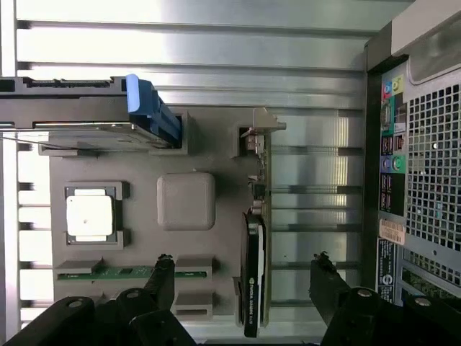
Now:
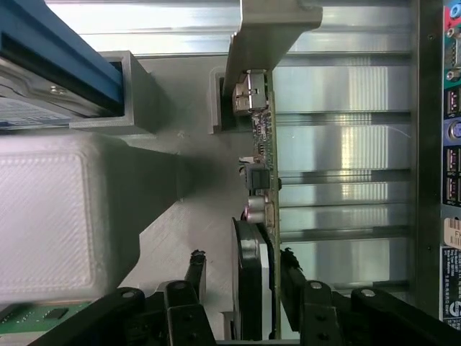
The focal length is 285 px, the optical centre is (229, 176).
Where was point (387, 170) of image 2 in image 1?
[346, 186]
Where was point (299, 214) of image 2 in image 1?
[286, 213]
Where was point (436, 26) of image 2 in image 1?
[377, 96]
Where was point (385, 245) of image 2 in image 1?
[344, 237]
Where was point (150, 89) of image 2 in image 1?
[193, 128]
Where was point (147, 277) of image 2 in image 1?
[183, 251]
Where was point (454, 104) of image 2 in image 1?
[386, 146]
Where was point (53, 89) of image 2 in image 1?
[157, 140]
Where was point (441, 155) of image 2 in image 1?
[379, 178]
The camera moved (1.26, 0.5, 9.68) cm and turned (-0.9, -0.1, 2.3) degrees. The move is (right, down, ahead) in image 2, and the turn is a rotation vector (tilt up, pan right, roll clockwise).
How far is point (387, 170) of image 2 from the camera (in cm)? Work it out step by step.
Match in image 1: (346, 186)
Lens distortion: small
Corrected for the turn = (346, 186) rotated by (0.9, 0.1, -2.3) degrees = (347, 177)
Parallax in x = 347 - 387 = -40 px
Pixels from centre = 347 - 229 = 118 px
Depth = (focal length * move right - pixels from centre * move ahead) / parallax = (285 * 1.26 - 118 * 9.68) / (-40) = (359.1 - 1142.24) / (-40) = -783.14 / (-40) = 19.6 cm
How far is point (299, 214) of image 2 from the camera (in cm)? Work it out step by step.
Match in image 1: (286, 213)
Lens distortion: small
Corrected for the turn = (286, 213) rotated by (0.9, 0.1, -2.3) degrees = (288, 206)
Parallax in x = 288 - 299 = -11 px
Pixels from centre = 288 - 229 = 59 px
Depth = (focal length * move right - pixels from centre * move ahead) / parallax = (285 * 1.26 - 59 * 9.68) / (-11) = (359.1 - 571.12) / (-11) = -212.02 / (-11) = 19.3 cm
